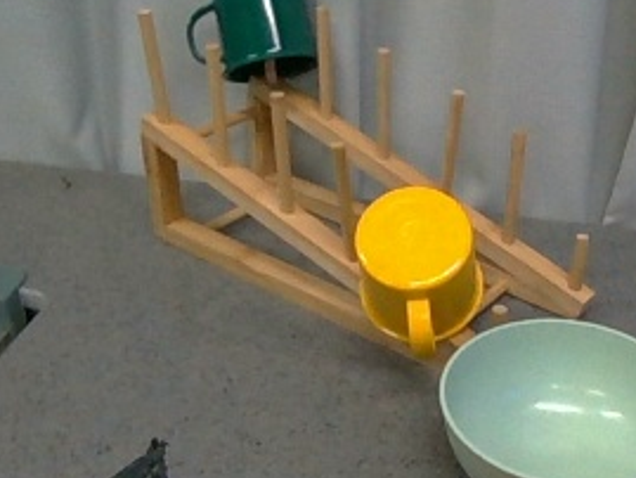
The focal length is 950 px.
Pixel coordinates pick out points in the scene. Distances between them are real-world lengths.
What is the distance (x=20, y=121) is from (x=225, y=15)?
0.235 m

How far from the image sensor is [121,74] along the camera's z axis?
32.47 inches

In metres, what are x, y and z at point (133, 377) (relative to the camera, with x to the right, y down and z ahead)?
(-0.112, 0.087, 0.604)

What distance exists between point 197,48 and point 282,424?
1.125ft

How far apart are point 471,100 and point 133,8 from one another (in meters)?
0.276

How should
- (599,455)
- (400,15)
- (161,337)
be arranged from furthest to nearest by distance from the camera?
(400,15) → (161,337) → (599,455)

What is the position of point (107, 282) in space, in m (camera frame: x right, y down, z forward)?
(-0.147, 0.033, 0.706)

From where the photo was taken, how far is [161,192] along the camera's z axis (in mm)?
735

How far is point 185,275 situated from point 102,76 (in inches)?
8.65

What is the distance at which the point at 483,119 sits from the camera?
739 millimetres

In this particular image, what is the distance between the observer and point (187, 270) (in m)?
0.715

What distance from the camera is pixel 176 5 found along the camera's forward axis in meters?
0.779

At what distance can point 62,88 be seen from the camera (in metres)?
0.840

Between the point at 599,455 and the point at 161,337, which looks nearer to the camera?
the point at 599,455

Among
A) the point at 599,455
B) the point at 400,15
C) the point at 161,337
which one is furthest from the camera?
the point at 400,15

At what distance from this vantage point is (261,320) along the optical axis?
0.655m

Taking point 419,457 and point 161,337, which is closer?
point 419,457

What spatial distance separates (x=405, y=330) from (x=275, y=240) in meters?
0.214

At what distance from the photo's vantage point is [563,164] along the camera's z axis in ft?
2.415

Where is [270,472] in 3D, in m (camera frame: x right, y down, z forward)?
(-0.025, 0.128, 0.521)

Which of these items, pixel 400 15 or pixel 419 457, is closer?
pixel 419 457

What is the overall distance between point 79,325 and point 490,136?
33.5 cm

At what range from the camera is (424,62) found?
73.2cm
